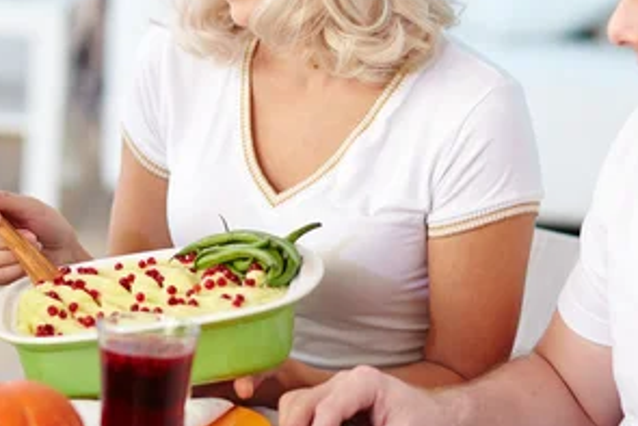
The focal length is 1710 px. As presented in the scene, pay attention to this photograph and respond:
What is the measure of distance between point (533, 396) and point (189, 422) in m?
0.39

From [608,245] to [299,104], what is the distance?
526 mm

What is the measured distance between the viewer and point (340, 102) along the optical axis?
209 centimetres

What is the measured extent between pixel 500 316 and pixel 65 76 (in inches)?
121

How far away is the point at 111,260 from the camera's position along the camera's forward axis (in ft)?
5.80

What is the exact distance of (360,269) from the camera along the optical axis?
205cm

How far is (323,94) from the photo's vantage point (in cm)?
211

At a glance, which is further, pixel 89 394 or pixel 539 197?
pixel 539 197

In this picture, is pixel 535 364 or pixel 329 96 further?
pixel 329 96

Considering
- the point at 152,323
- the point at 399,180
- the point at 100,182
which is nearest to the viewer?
the point at 152,323

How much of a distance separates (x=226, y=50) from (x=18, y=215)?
14.7 inches

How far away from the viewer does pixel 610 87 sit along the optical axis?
15.3ft

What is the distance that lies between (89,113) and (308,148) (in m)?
3.82

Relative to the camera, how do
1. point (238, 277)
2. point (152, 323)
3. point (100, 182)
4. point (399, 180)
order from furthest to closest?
point (100, 182) > point (399, 180) > point (238, 277) > point (152, 323)

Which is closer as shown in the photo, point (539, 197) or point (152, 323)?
point (152, 323)

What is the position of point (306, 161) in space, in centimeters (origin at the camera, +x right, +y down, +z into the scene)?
(-2, -6, 209)

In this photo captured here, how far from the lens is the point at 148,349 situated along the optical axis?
4.38 feet

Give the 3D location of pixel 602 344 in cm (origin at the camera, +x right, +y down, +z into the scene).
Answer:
(29, 14, 176)

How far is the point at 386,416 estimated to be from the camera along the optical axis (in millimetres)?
1568

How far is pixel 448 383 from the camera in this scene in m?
2.01

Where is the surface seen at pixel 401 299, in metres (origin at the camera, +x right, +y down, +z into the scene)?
(0.10, 0.10, 2.07)

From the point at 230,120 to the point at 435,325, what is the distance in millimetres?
368

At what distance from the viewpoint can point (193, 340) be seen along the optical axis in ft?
4.46
